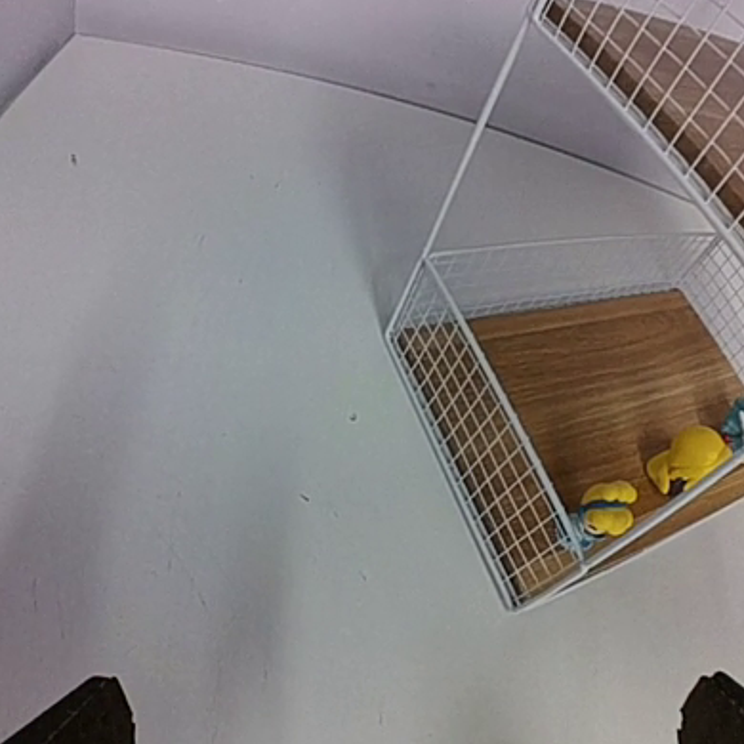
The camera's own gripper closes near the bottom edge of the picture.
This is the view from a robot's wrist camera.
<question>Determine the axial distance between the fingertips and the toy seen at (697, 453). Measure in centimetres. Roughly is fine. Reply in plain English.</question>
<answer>The gripper's remaining advance to be level with the toy seen at (697, 453) is 27 centimetres.</answer>
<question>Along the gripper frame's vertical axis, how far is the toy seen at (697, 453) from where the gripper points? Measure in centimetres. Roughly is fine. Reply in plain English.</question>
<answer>The up/down move of the end effector in its own frame that lines it up with the toy seen at (697, 453) is 11 centimetres down.</answer>
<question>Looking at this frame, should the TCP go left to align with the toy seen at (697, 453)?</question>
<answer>No</answer>
